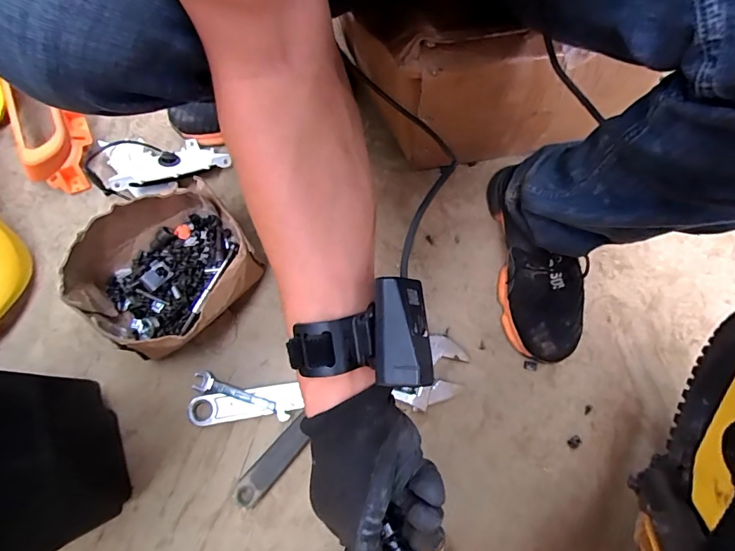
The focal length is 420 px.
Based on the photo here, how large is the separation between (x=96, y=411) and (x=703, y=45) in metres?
0.632

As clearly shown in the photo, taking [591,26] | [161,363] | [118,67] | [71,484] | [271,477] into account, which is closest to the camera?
[118,67]

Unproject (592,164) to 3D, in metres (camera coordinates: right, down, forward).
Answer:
(0.198, -0.098, 0.372)

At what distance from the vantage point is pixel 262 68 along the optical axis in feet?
0.835

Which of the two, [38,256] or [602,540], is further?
[38,256]

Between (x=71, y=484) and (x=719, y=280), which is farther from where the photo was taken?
(x=719, y=280)

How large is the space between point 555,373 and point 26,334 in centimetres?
70.5

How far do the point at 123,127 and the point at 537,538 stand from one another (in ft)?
2.639

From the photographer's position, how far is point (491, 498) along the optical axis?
0.521 m

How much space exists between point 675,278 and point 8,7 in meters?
0.734

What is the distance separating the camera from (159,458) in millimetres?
531

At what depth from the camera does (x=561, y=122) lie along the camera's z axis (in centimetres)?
54.2

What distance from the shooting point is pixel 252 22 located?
0.766 ft

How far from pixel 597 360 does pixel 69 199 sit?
78.2 cm

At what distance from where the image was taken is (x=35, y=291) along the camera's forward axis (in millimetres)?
575

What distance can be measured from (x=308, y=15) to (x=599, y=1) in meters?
0.192

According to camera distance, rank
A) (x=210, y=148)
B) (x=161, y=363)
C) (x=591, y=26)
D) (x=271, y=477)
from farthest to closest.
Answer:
(x=210, y=148) → (x=161, y=363) → (x=271, y=477) → (x=591, y=26)

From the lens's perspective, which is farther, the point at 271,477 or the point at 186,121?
the point at 186,121

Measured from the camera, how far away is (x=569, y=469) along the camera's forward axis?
530 mm

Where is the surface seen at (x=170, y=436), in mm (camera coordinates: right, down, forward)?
(-249, 204, 535)

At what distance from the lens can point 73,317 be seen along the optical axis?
579 millimetres

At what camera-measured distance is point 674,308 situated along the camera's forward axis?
1.909 ft

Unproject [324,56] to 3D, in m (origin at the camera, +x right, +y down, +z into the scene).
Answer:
(-0.028, -0.141, 0.271)
